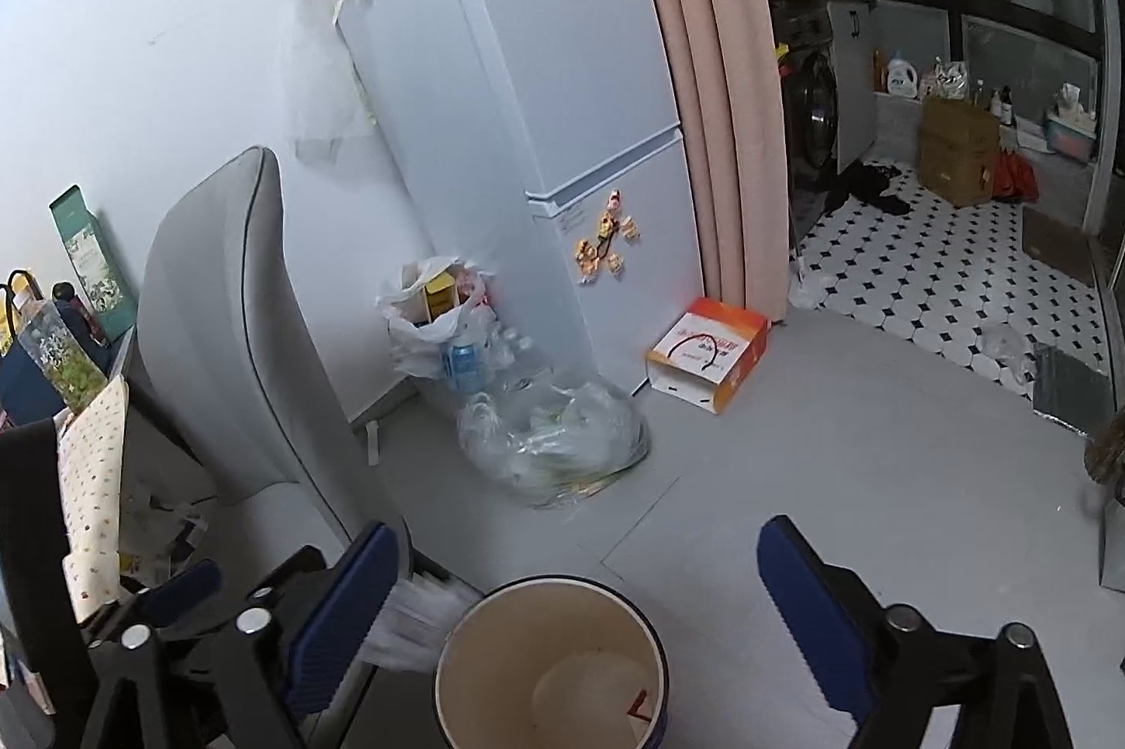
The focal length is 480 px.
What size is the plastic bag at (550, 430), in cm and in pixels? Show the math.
True size ≈ 33.8 cm
Edge pixels: (508, 370), (595, 492)
Apparent size = √((595 − 508)² + (492 − 370)²) = 150 px
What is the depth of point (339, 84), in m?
0.834
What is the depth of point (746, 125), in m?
0.837
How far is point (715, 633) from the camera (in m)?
0.744
